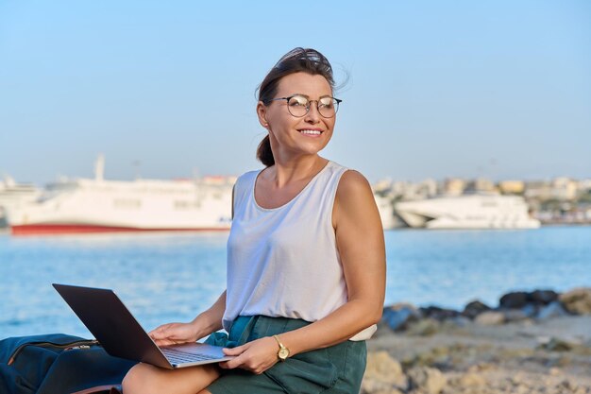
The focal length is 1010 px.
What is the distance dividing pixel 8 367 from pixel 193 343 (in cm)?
36

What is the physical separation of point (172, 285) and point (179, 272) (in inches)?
112

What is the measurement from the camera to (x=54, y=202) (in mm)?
35906

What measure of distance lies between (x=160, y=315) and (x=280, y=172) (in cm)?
1061

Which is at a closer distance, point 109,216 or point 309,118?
point 309,118

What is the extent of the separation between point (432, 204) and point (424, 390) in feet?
107

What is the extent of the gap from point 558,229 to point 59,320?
33.5 m

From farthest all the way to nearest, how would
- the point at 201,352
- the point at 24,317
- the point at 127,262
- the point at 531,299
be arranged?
the point at 127,262 > the point at 24,317 > the point at 531,299 > the point at 201,352

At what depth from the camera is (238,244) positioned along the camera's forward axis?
1.80 metres

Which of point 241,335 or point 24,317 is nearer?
point 241,335

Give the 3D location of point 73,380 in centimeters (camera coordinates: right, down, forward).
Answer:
(-40, 33, 181)

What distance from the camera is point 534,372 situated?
16.0 ft

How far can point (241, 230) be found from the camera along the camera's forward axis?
5.95 ft

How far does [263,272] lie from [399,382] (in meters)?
2.85

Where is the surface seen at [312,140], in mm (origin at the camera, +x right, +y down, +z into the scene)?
(29, -100, 1774)

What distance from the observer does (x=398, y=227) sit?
3675cm

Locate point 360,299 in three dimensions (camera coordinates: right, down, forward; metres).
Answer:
(0.11, 0.17, 1.66)

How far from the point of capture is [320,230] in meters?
1.70

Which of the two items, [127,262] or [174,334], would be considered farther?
[127,262]

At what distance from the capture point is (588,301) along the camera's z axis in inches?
356

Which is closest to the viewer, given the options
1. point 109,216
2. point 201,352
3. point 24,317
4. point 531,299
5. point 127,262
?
point 201,352

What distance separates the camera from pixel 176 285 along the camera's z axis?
16.3m

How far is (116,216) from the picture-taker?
35750 mm
